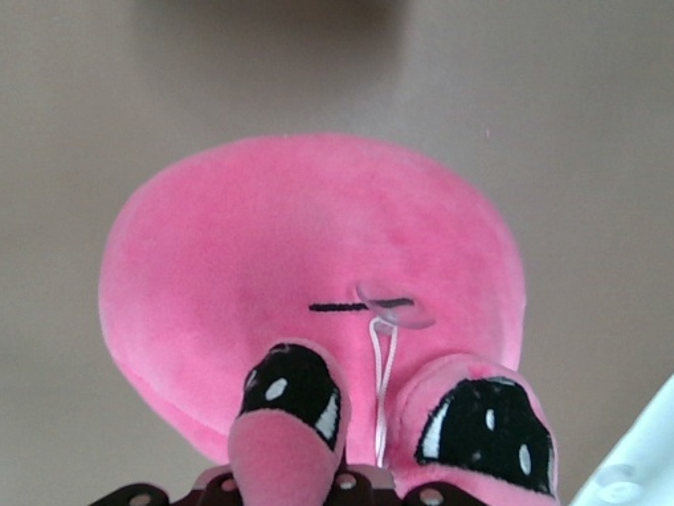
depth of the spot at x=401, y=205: 0.232 meters
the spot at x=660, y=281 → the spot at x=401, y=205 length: 0.478 meters
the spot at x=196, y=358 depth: 0.208 meters
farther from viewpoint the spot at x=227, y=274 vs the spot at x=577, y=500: the spot at x=577, y=500
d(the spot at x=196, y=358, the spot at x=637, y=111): 0.449 meters
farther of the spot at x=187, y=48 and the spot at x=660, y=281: the spot at x=660, y=281
